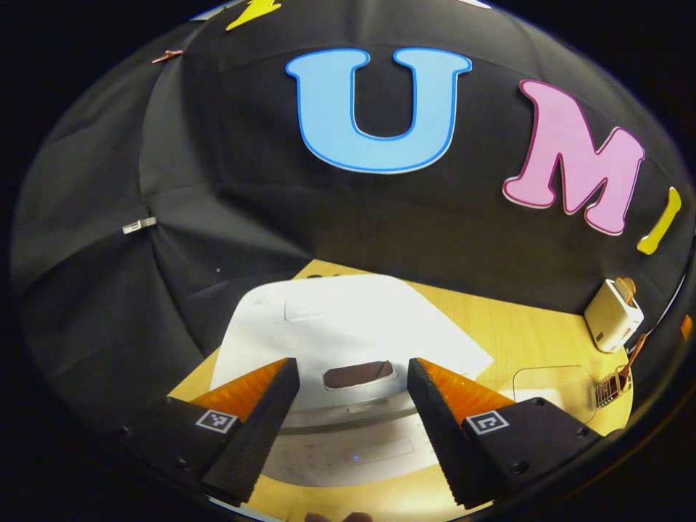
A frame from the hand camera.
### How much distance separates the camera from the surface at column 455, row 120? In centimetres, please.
Approx. 28.7 centimeters

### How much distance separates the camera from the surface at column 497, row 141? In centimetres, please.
Approx. 28.2 centimeters

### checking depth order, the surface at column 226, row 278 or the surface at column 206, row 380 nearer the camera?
The surface at column 206, row 380

